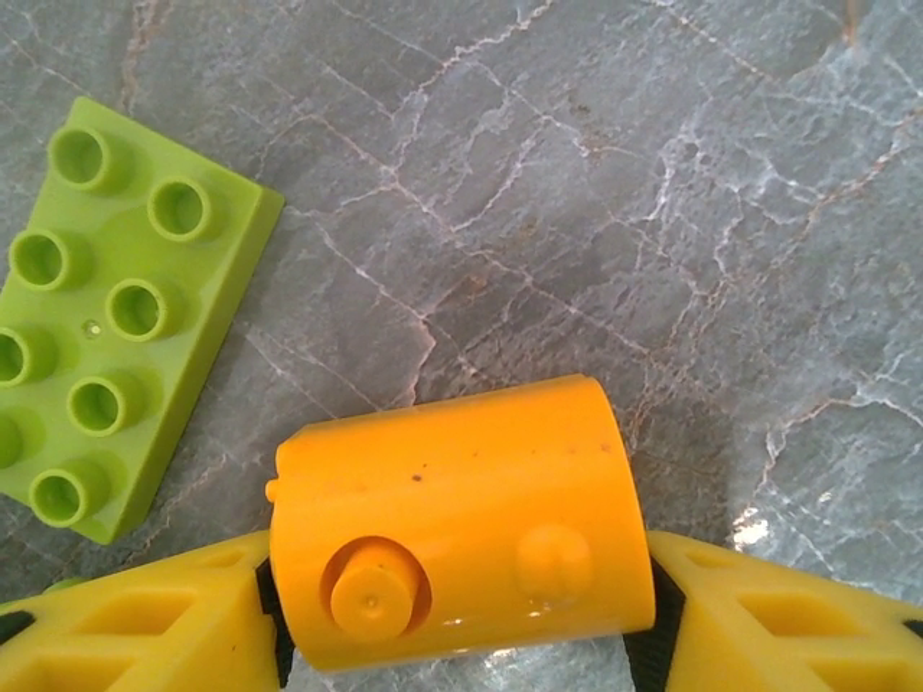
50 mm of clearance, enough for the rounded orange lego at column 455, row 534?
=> Yes.
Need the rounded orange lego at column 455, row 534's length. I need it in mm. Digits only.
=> 44
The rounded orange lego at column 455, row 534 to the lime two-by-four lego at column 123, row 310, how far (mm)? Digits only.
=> 60
